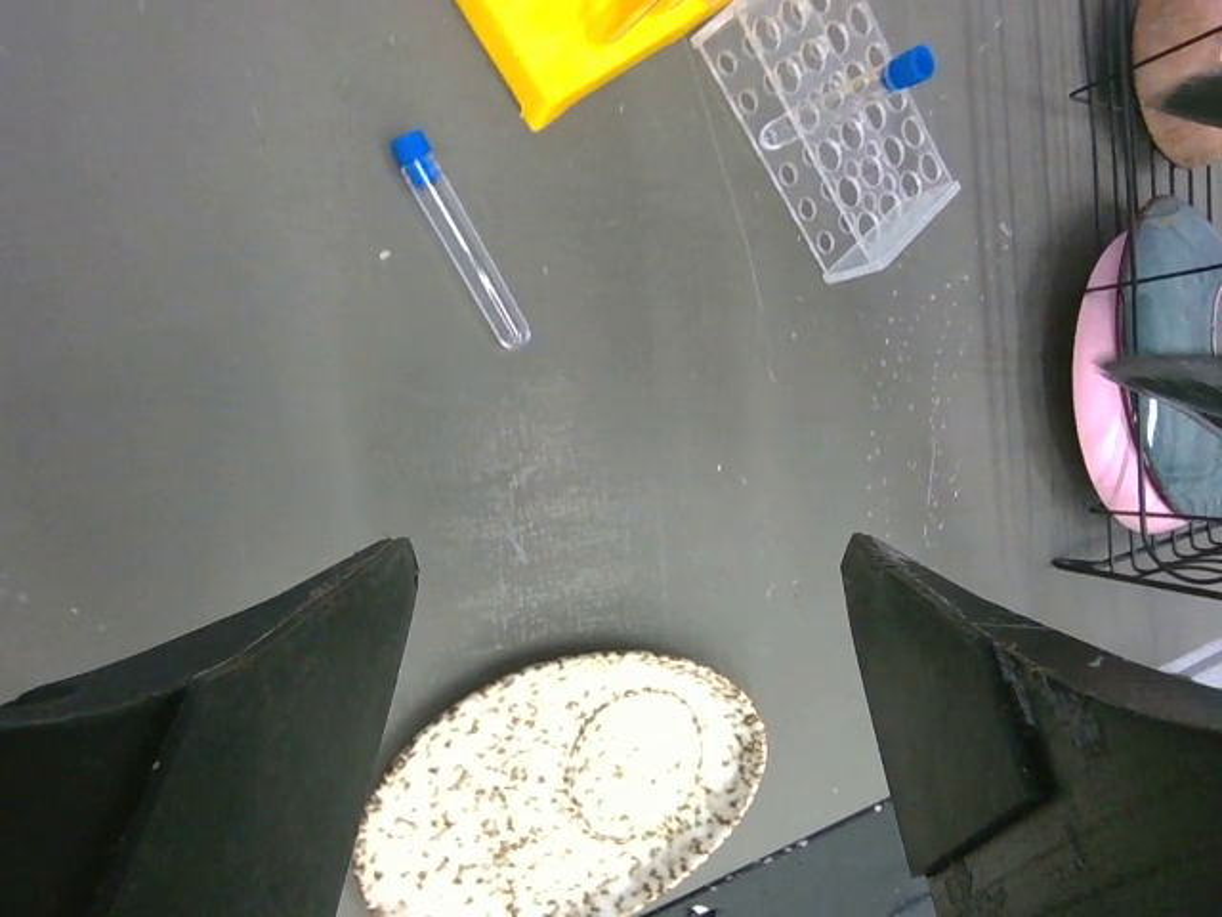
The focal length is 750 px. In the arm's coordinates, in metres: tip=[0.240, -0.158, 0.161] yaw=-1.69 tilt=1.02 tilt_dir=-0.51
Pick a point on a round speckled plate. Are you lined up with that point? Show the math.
Round speckled plate: at (587, 778)
Going straight down, the gripper lands at: (425, 525)
Gap right in the image ≈ 0.066 m
Gap up in the image ≈ -0.106 m
Image right, in the arm's axes = (cos(yaw), sin(yaw)) = (cos(-1.69), sin(-1.69)) = (-0.119, -0.993)
Image up, in the arm's axes = (-sin(yaw), cos(yaw)) = (0.993, -0.119)
Move = gap right · image right + gap up · image up = 0.066 · (-0.119, -0.993) + (-0.106) · (0.993, -0.119) = (-0.113, -0.053) m
Goal = tip + move = (0.240, -0.158) + (-0.113, -0.053) = (0.127, -0.211) m
Length of the move = √((-0.113)² + (-0.053)²) = 0.125 m
Lined up (within 0.02 m)? 0.125 ≥ 0.02, so no
